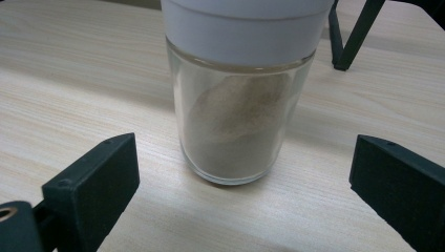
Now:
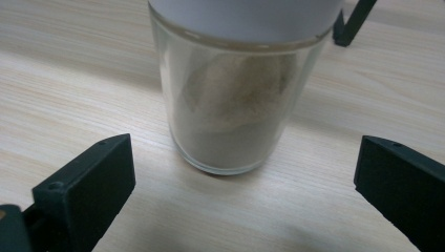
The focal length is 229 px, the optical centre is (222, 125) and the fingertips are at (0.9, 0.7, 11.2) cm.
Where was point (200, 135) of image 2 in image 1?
[207, 146]
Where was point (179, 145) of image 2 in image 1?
[189, 157]
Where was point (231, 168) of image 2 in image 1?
[235, 178]
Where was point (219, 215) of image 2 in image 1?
[225, 223]
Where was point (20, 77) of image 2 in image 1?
[51, 99]
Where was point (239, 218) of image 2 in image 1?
[243, 227]
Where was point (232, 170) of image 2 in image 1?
[236, 180]
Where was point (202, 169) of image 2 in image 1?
[209, 180]
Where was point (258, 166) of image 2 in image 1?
[261, 177]
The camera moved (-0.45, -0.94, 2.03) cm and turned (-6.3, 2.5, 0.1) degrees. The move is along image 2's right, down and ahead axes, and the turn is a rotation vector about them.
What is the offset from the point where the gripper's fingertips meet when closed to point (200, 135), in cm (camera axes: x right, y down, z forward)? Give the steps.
Match in image 1: (207, 146)
Lens distortion: small
Without the rotation = (207, 146) rotated by (6.3, -2.5, -0.1) degrees = (197, 121)
Parallax in y = 121 − 135 = -14 px
Pixels from centre = 121 − 125 = -4 px
Depth = (focal length × move down − pixels from centre × move ahead) / parallax = (229 × (-0.94) − (-4) × 2.03) / (-14) = (-215.26 − (-8.12)) / (-14) = -207.14 / (-14) = 14.8 cm
Right of the camera = (x − centre x) × depth / focal length = (200 − 222) × 14.8 / 229 = -1.4 cm
Down from the camera = (y − centre y) × depth / focal length = (135 − 125) × 14.8 / 229 = 0.6 cm
Offset = (right, down, depth) − fingertips = (-1.4, 0.6, 14.8) − (0.9, 0.7, 11.2) = (-2.3, -0.1, 3.6) cm
If I closed now, would that point be between the fingertips? no
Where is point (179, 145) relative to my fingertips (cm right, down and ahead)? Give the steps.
Match in image 1: (189, 157)
Lens distortion: small
Without the rotation = (189, 157) rotated by (6.3, -2.5, -0.1) degrees = (179, 132)
Parallax in y = 132 − 145 = -13 px
Pixels from centre = 132 − 125 = 7 px
Depth = (focal length × move down − pixels from centre × move ahead) / parallax = (229 × (-0.94) − 7 × 2.03) / (-13) = (-215.26 − 14.21) / (-13) = -229.47 / (-13) = 17.7 cm
Right of the camera = (x − centre x) × depth / focal length = (179 − 222) × 17.7 / 229 = -3.3 cm
Down from the camera = (y − centre y) × depth / focal length = (145 − 125) × 17.7 / 229 = 1.5 cm
Offset = (right, down, depth) − fingertips = (-3.3, 1.5, 17.7) − (0.9, 0.7, 11.2) = (-4.2, 0.8, 6.5) cm
If I closed now, would that point be between the fingertips? no
